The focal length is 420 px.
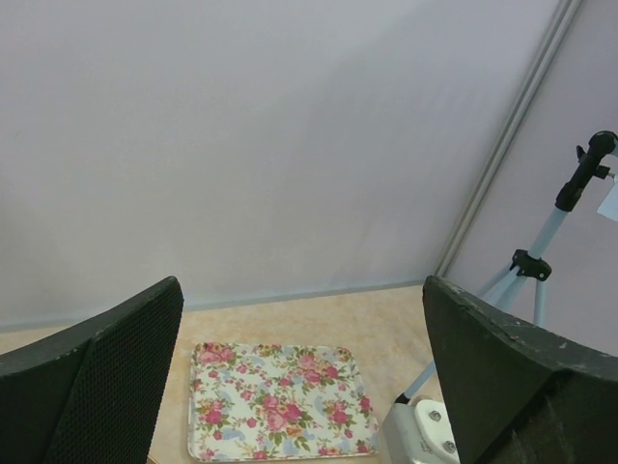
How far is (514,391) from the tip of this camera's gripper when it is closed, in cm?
7.9

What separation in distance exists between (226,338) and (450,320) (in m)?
0.694

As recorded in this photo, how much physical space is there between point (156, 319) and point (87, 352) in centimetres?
3.8

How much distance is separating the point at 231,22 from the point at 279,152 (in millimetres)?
223

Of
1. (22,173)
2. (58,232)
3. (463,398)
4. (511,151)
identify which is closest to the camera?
(463,398)

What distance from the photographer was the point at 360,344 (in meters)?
0.841

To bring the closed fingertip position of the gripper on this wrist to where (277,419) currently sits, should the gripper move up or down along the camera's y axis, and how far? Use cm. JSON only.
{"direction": "down", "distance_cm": 27.1}

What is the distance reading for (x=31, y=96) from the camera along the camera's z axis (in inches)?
20.88

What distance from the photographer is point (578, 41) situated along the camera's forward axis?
2.635 ft

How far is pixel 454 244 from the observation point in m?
1.080

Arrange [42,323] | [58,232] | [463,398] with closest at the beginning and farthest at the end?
[463,398]
[58,232]
[42,323]

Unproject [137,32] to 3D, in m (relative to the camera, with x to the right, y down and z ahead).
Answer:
(-0.226, -0.263, 0.542)

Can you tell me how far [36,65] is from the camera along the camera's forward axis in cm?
51.4

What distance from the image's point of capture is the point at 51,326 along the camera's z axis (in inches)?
27.52

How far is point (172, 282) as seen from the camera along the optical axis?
0.455ft

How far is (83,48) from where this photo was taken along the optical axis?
1.726 feet

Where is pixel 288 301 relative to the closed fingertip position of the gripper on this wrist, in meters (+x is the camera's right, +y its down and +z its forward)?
(-0.043, 0.130, 0.754)

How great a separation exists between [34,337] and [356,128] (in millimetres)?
661

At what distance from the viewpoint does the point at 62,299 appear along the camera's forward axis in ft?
2.307

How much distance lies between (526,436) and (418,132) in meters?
0.822

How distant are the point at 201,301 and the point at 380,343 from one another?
14.78 inches

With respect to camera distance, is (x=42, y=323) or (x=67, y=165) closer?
(x=67, y=165)

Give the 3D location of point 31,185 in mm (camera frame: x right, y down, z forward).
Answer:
(-399, -67, 588)

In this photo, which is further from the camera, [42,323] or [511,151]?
[511,151]

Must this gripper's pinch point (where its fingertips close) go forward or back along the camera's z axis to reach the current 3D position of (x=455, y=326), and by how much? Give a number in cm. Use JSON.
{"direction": "back", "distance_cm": 3.1}

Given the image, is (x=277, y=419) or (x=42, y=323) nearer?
(x=277, y=419)

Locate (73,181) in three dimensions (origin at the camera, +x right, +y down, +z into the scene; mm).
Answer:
(-349, -75, 610)
